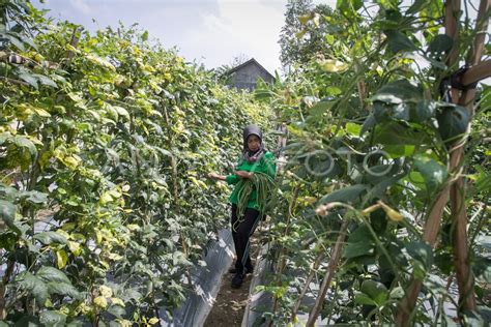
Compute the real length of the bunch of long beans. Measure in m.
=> 0.57 meters end to end.
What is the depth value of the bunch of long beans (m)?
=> 4.82 meters, roughly.
